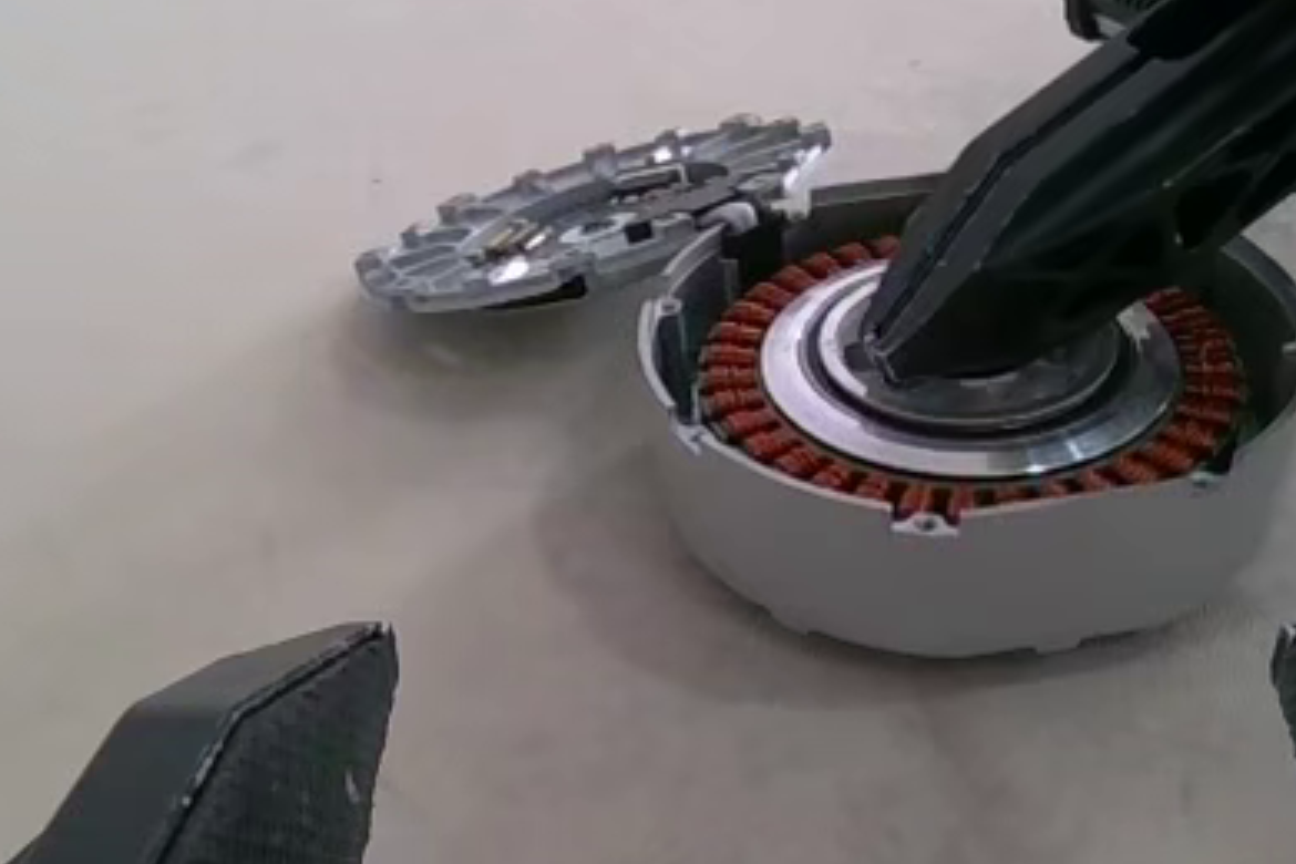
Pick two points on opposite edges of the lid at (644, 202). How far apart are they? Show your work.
True size ≈ 9.1 cm
Endpoints: (369, 295), (829, 141)
Apparent size = √((829 − 369)² + (295 − 141)²) = 485 px
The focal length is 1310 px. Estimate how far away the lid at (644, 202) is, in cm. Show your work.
Distance from the camera = focal length × true size / apparent size = 1310 × 9.1 / 485 = 24.6 cm
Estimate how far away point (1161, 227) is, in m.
0.17
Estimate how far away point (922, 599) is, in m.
0.17
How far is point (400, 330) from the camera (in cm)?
25.4
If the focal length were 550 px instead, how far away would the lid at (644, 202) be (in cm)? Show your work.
Distance from the camera = focal length × true size / apparent size = 550 × 9.1 / 485 = 10.3 cm
